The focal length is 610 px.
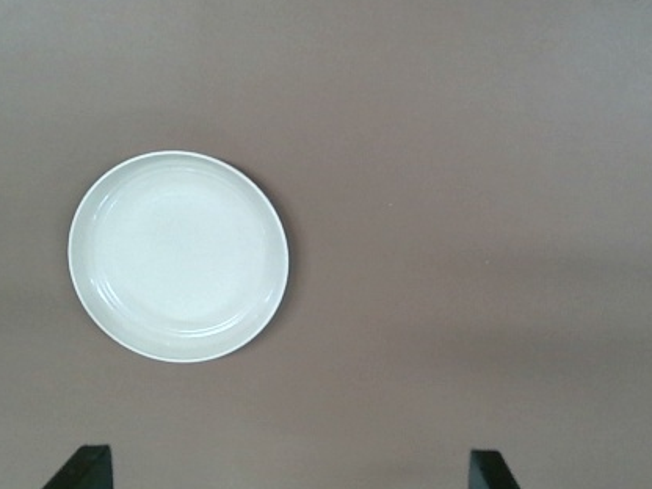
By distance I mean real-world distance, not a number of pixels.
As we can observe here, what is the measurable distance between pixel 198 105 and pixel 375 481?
0.418m

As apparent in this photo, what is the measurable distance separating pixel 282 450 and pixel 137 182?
0.306m

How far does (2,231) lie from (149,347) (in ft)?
0.577

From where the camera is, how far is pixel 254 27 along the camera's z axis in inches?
20.78

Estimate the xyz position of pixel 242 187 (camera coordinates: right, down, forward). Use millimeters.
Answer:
(-75, -51, 545)

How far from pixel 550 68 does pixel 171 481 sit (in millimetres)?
553

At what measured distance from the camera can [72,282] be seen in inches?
23.05

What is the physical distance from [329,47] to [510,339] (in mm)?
326

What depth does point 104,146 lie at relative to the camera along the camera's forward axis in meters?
0.554

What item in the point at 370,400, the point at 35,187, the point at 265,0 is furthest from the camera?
the point at 370,400

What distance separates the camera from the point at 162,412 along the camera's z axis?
61.7 cm

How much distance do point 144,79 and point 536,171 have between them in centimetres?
36.5

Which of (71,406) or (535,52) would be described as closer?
(535,52)

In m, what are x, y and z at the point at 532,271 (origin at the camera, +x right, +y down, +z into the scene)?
(0.198, 0.026, 0.579)

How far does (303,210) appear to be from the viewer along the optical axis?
1.857ft

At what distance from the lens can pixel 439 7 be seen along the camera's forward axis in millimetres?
523

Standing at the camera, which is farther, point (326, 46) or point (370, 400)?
point (370, 400)

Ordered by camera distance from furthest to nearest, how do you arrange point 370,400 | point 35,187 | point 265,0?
point 370,400 → point 35,187 → point 265,0

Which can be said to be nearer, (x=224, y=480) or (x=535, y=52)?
(x=535, y=52)

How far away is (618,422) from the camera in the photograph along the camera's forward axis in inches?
24.20

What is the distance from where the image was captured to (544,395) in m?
0.608

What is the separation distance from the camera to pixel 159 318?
0.588 m

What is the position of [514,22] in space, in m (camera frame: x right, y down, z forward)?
(0.165, -0.194, 0.526)
